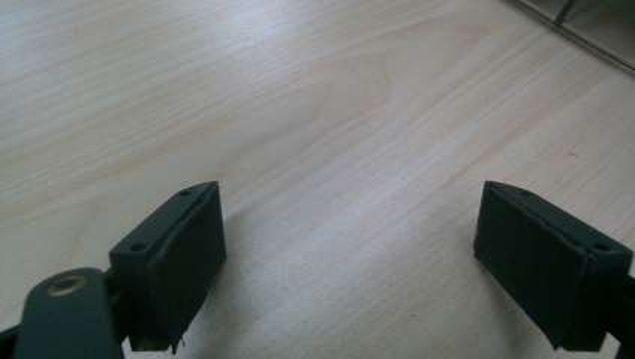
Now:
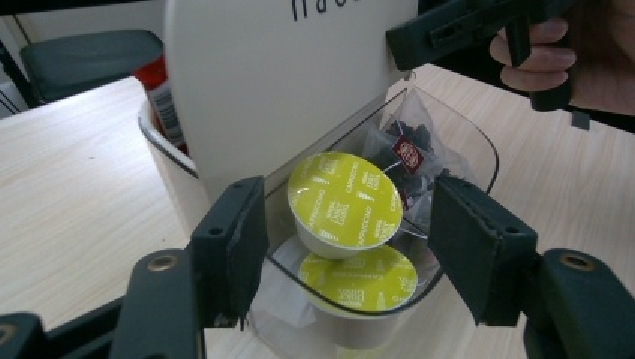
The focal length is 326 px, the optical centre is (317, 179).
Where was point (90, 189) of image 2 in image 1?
out of view
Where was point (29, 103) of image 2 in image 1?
out of view
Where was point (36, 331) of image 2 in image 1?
on the gripper
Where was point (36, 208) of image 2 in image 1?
out of view
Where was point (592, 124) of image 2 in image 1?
out of view
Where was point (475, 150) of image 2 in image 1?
out of view
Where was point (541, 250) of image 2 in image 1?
out of view
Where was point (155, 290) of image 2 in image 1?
on the gripper
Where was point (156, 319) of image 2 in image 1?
on the gripper
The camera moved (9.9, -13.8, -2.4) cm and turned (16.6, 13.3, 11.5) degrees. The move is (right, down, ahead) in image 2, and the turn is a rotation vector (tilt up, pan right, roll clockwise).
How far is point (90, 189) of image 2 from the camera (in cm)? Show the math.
Same point in image 1: out of view, so can't triangulate
Depth ≈ 29.4 cm
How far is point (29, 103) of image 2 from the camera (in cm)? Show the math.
Same point in image 1: out of view, so can't triangulate
Depth ≈ 83.8 cm
